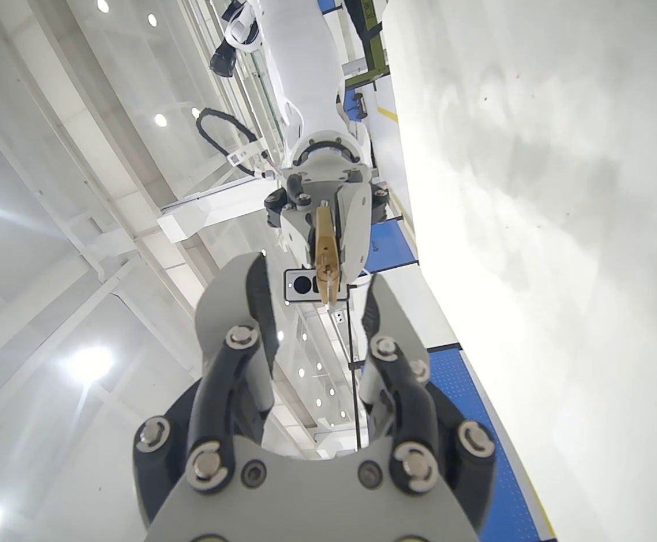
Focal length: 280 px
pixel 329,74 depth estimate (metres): 0.3
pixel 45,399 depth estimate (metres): 2.3
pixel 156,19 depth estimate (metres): 3.8
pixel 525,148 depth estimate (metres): 0.2
